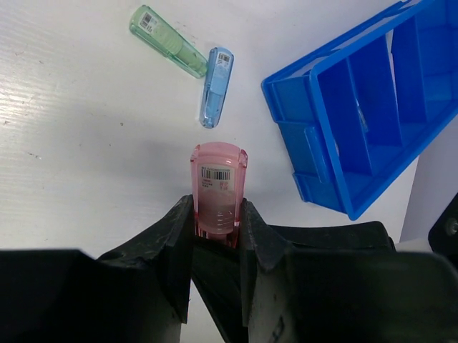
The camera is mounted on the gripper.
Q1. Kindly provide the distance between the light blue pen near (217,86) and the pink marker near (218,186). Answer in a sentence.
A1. The pink marker near (218,186) lies at a distance from the light blue pen near (217,86) of about 19.3cm.

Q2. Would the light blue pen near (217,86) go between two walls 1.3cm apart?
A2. No

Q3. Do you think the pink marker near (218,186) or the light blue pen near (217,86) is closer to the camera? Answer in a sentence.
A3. Comparing the pink marker near (218,186) with the light blue pen near (217,86), the nearer to the camera is the pink marker.

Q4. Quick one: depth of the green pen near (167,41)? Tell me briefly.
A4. The green pen near (167,41) is at a depth of 26.4cm.

